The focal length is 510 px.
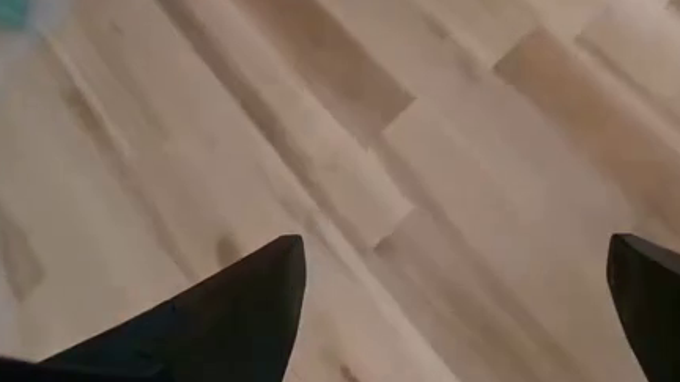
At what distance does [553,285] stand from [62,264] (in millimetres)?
330

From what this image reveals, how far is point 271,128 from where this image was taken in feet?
1.121

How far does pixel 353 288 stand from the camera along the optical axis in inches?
11.81

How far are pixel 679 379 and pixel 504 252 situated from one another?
0.639 feet

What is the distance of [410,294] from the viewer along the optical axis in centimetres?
28.6

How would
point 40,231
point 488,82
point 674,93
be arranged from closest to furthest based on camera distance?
point 674,93 → point 488,82 → point 40,231

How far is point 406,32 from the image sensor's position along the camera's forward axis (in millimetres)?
315

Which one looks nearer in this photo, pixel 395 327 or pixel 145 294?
pixel 395 327

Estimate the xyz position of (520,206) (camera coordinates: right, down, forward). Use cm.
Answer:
(9.8, 0.9, 27.0)

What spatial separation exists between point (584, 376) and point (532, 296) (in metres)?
0.045

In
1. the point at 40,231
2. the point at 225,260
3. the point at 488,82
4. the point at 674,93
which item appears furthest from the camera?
the point at 40,231

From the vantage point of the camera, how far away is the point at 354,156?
0.314 meters

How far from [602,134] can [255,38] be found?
0.235m

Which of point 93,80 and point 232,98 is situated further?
point 93,80

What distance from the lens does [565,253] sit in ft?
0.840

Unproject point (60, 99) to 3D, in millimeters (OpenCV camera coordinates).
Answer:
(-212, -71, 422)

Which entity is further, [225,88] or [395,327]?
[225,88]

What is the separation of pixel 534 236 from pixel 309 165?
14.3 centimetres

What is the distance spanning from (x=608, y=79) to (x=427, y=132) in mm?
106

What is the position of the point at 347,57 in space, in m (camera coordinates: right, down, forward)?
(0.005, -0.086, 0.329)

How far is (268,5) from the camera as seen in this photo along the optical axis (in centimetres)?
36.1

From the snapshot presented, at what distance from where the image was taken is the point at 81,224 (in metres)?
0.390

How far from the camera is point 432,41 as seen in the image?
1.008 feet
